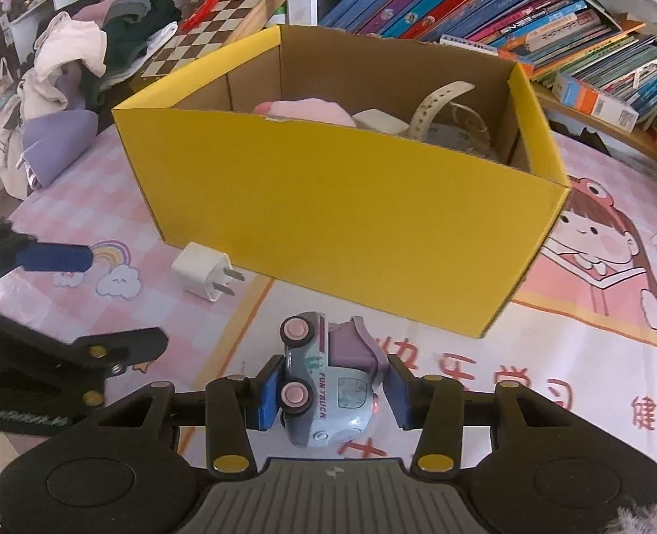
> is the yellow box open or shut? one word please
open
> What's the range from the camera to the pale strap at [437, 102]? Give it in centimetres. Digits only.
22.5
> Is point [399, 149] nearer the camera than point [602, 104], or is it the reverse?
point [399, 149]
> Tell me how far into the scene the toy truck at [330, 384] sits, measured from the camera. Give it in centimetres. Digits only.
12.2
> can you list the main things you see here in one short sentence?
there's a yellow box with some items in it, a white plug adapter, a small toy vehicle, a pink and white table cover, a pile of clothes, a checkered board and a bunch of books.
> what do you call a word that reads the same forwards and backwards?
a palindrome
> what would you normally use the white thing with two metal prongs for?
charging devices from a wall outlet
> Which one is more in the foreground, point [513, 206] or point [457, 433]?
point [457, 433]
